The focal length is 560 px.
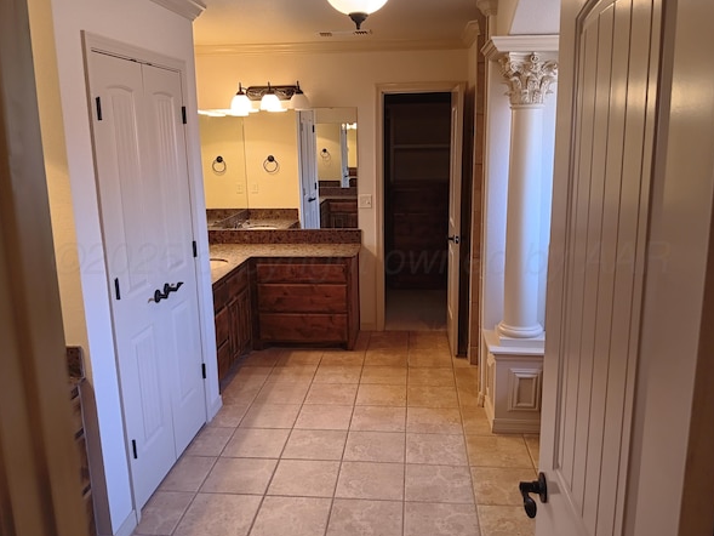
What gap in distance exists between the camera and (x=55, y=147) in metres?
2.01

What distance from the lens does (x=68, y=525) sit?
589 millimetres

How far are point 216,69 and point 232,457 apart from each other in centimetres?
316

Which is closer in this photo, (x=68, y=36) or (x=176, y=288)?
(x=68, y=36)

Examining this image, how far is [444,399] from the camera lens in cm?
368

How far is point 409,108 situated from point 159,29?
3.90 metres

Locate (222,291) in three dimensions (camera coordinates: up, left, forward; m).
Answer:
(-0.16, 0.92, 3.84)

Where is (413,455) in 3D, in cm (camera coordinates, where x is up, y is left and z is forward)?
(-101, -31, 301)

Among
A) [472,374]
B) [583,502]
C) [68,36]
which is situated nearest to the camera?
[583,502]

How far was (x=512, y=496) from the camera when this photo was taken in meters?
2.64

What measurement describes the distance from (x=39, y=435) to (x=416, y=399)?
130 inches

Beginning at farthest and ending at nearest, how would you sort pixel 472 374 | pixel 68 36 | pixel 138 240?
pixel 472 374
pixel 138 240
pixel 68 36

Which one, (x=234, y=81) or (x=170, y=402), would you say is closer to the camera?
(x=170, y=402)

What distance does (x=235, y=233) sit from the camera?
4.89 meters

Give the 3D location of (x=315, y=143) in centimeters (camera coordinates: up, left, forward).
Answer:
(107, 35, 479)

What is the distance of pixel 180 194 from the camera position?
9.65ft

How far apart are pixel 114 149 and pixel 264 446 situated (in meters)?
1.76

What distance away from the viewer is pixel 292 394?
12.4 ft

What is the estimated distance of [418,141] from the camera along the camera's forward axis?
6.28 m

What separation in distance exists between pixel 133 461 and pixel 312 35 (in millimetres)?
3179

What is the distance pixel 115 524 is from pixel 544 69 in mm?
2975

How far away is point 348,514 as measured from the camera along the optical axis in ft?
8.34

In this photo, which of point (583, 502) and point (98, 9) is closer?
point (583, 502)
